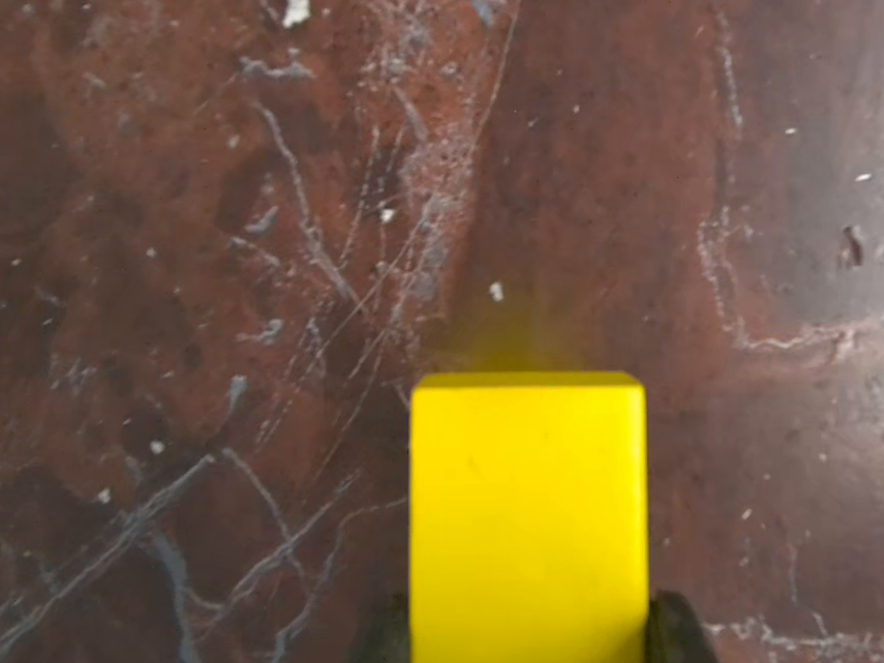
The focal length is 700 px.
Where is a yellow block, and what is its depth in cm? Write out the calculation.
Pixel: (529, 517)
Edges: (410, 616), (646, 616)
Apparent span = 646 − 410 = 236 px
True span ≈ 2.9 cm
Distance = focal length × true span / apparent span = 700 × 2.9 / 236 = 8.6 cm
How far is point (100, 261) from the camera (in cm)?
14.2
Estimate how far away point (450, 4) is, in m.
0.134
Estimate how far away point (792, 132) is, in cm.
12.9
